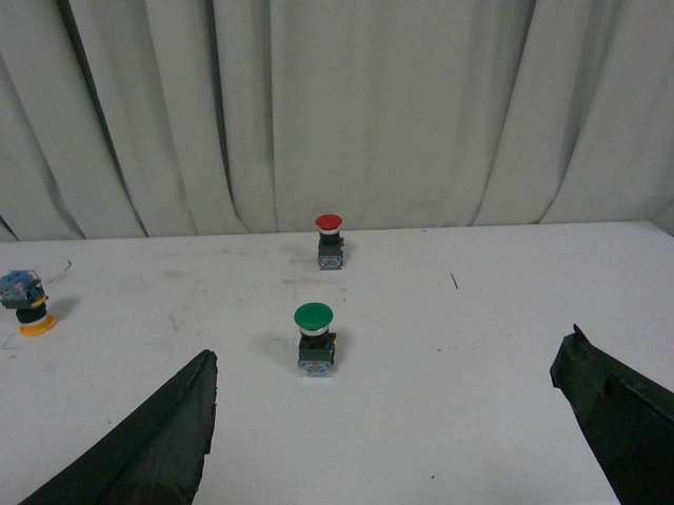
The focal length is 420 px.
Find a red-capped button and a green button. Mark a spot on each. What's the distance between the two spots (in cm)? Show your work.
Red-capped button: at (329, 221), depth ≈ 58.0 cm
Green button: at (312, 316), depth ≈ 40.2 cm
Offset in the image plane ≈ 10.7 cm
Depth offset = 58.0 - 40.2 = 17.8 cm
Total distance = √(offset in the image plane² + depth offset²) = √(10.7² + 17.8²) = 20.8 cm
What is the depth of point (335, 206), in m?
0.68
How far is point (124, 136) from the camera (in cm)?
59.6
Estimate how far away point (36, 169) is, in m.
0.63
